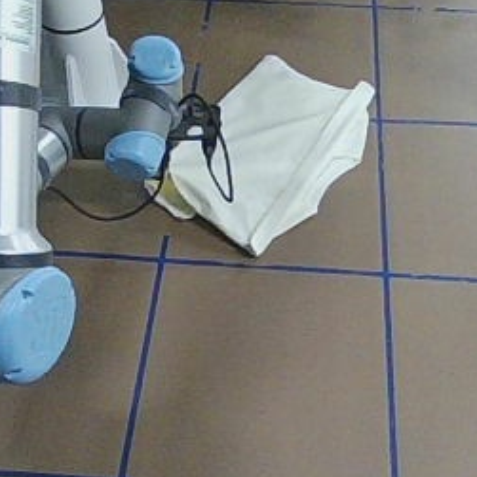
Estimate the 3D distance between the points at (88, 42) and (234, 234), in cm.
45.2
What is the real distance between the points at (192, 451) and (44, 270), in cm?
47.5
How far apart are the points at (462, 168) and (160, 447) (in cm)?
80.2
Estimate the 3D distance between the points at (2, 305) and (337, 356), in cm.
63.2
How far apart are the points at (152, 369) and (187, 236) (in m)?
0.28
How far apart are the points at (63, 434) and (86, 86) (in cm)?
68.9
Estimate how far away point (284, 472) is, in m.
1.03
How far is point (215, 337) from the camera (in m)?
1.16
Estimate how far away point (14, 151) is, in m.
0.65
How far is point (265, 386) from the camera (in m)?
1.10
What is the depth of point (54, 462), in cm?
103.7
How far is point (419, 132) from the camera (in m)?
1.45
